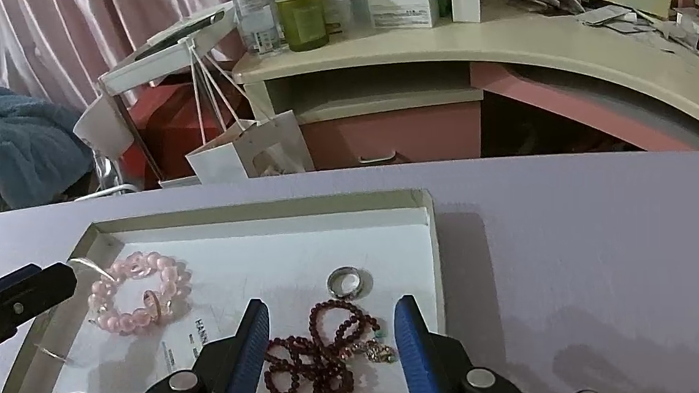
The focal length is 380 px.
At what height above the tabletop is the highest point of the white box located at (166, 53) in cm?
9.9
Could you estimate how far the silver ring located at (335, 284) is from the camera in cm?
22.6
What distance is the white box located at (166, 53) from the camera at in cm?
52.2
